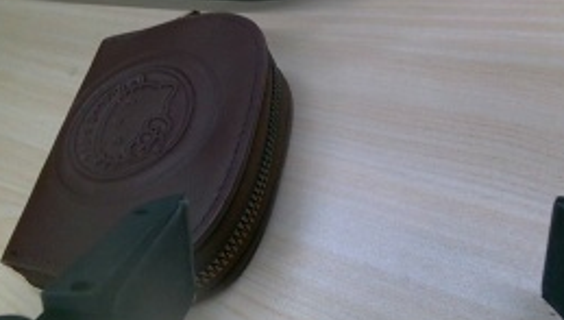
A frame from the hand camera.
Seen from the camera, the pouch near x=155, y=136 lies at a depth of 159 mm.
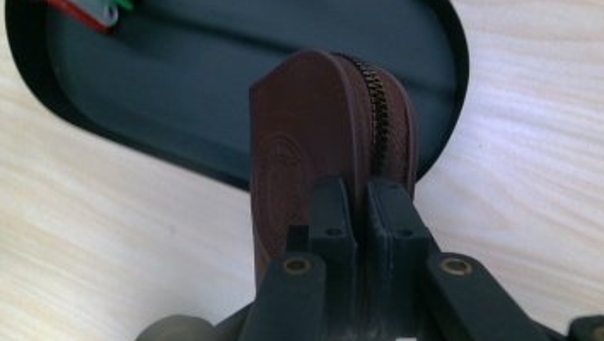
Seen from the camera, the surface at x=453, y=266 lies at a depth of 70 mm.
